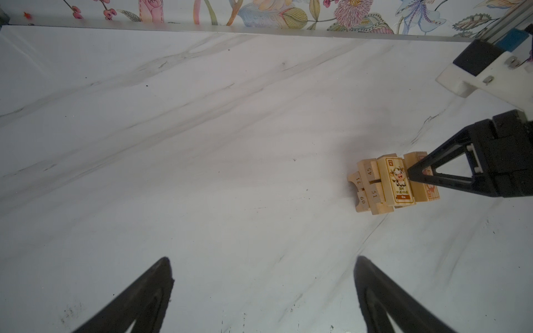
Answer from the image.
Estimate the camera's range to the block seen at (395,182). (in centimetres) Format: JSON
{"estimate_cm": 24.3}
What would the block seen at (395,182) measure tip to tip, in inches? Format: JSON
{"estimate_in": 2.4}
